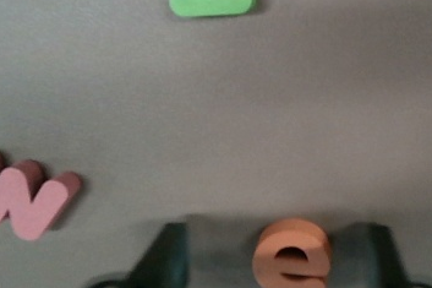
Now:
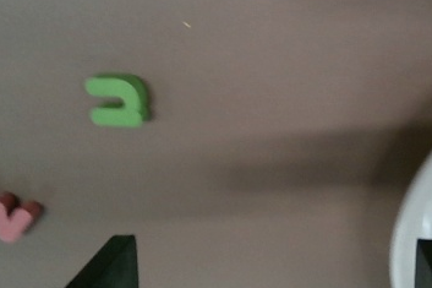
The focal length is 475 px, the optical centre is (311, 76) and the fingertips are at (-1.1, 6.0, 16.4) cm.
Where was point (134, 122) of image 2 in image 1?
[241, 5]
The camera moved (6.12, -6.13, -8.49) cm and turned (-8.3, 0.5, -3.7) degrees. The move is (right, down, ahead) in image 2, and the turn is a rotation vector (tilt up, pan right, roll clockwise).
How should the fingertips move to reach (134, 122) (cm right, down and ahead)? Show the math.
Same point in image 1: (241, 5)
Lens distortion: small
Corrected for the turn = (241, 5) rotated by (8.3, -0.5, 3.7) degrees = (241, -72)
Disparity in y = -72 − 122 = -194 px
Pixels from centre = -72 − 76 = -148 px
Depth = (focal length × move down − pixels from centre × move ahead) / disparity = (475 × (-6.13) − (-148) × (-8.49)) / (-194) = (-2911.75 − 1256.52) / (-194) = -4168.27 / (-194) = 21.5 cm
Right of the camera = (x − centre x) × depth / focal length = (134 − 311) × 21.5 / 475 = -8.0 cm
Down from the camera = (y − centre y) × depth / focal length = (122 − 76) × 21.5 / 475 = 2.1 cm
Offset = (right, down, depth) − fingertips = (-8.0, 2.1, 21.5) − (-1.1, 6.0, 16.4) = (-6.9, -3.9, 5.1) cm
Between the fingers? no
